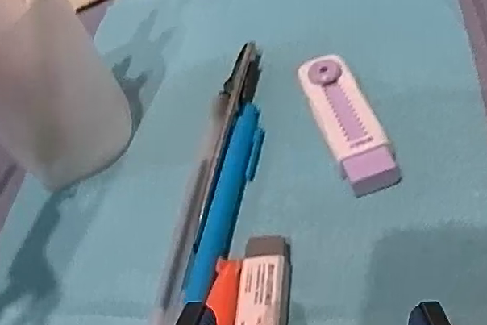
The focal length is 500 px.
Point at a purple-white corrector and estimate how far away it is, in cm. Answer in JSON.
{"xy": [349, 127], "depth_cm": 20.7}
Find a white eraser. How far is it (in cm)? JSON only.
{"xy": [260, 320], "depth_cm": 16.6}
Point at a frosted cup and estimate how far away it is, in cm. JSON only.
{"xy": [49, 94], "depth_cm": 20.3}
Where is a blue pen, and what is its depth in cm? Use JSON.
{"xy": [231, 191], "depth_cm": 20.9}
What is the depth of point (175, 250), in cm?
20.2
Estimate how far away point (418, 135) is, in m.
0.214
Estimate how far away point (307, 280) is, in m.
0.184
